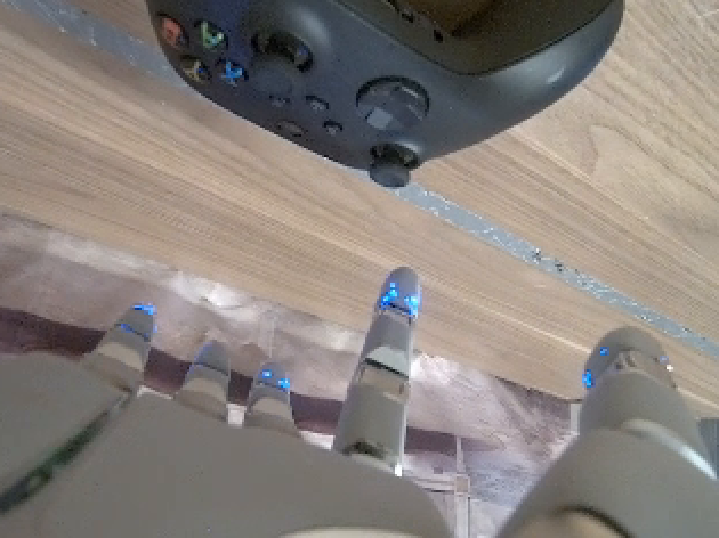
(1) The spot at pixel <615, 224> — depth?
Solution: 32.1 centimeters
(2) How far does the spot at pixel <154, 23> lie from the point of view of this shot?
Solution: 16.7 centimeters
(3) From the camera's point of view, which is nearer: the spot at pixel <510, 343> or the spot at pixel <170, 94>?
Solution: The spot at pixel <170, 94>
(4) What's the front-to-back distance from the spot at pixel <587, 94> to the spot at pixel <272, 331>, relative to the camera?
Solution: 30.5 centimeters
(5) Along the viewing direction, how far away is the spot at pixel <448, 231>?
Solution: 35.4 centimeters
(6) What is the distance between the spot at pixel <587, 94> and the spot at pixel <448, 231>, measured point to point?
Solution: 13.8 centimeters
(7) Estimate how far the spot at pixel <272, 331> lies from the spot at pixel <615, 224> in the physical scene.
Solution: 33.8 centimeters
